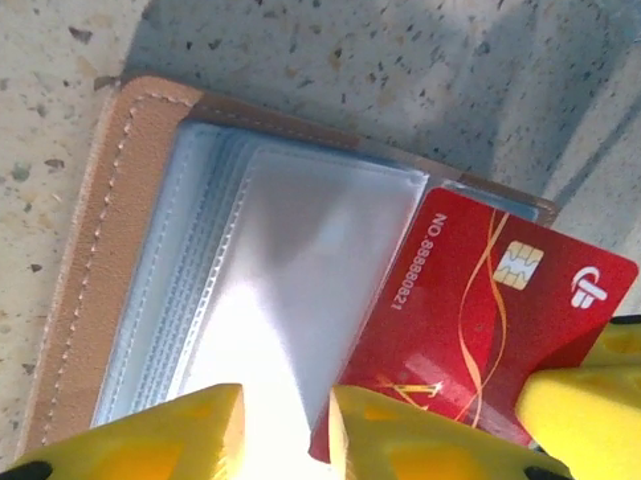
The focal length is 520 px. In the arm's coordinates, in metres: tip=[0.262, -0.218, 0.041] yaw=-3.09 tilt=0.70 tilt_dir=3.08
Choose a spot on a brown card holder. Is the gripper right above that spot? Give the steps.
Brown card holder: at (88, 303)
Spot straight below the gripper: (230, 355)
Gap right in the image ≈ -0.022 m
Gap up in the image ≈ 0.018 m
Image right, in the arm's axes = (cos(yaw), sin(yaw)) = (cos(-3.09), sin(-3.09)) = (-0.999, -0.052)
Image up, in the arm's axes = (-sin(yaw), cos(yaw)) = (0.052, -0.999)
Move = gap right * image right + gap up * image up = -0.022 * (-0.999, -0.052) + 0.018 * (0.052, -0.999) = (0.023, -0.017) m
Goal = tip + move = (0.262, -0.218) + (0.023, -0.017) = (0.285, -0.235) m
Length of the move = sqrt(0.023^2 + (-0.017)^2) = 0.029 m
Lined up (within 0.02 m)? 0.029 >= 0.02, so no
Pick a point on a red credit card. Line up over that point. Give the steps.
Red credit card: at (478, 316)
Spot straight below the gripper: (230, 355)
Gap right in the image ≈ 0.063 m
Gap up in the image ≈ -0.011 m, after correcting for the viewing angle (in raw pixels, the point is above the landing spot)
Image right, in the arm's axes = (cos(yaw), sin(yaw)) = (cos(-3.09), sin(-3.09)) = (-0.999, -0.052)
Image up, in the arm's axes = (-sin(yaw), cos(yaw)) = (0.052, -0.999)
Move = gap right * image right + gap up * image up = 0.063 * (-0.999, -0.052) + (-0.011) * (0.052, -0.999) = (-0.064, 0.008) m
Goal = tip + move = (0.262, -0.218) + (-0.064, 0.008) = (0.198, -0.210) m
Length of the move = sqrt((-0.064)^2 + 0.008^2) = 0.064 m
Lined up before moving (within 0.02 m)? 0.064 >= 0.02, so no
